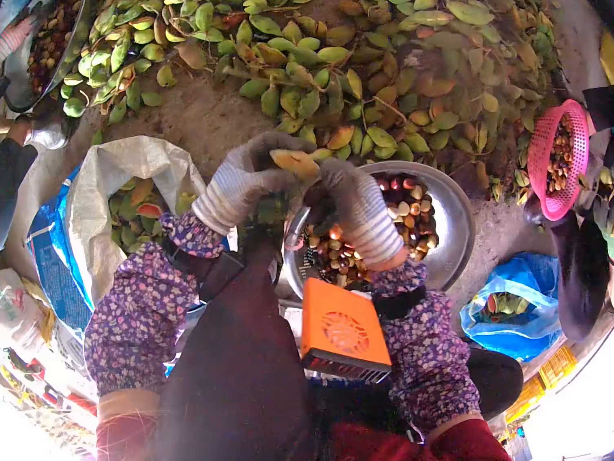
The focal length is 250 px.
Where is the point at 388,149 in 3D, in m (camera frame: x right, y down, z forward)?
(0.144, -0.142, 0.405)

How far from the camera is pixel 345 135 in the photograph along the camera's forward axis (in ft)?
1.308

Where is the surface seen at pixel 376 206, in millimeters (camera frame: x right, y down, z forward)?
(73, -26, 255)

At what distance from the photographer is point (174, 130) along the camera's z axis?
0.390 meters

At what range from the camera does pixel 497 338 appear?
1.829 ft

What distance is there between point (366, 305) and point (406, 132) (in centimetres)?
31.2

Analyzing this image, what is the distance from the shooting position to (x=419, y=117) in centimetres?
38.1

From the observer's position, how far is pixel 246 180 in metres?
0.248

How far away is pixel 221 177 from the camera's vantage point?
0.823 feet

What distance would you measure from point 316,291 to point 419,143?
1.114ft

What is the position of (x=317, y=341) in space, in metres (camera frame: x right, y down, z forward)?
(0.010, 0.093, 0.194)

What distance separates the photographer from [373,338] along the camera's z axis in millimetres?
225

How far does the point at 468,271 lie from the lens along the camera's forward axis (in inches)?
23.66

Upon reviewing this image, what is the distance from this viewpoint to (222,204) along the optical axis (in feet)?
0.816
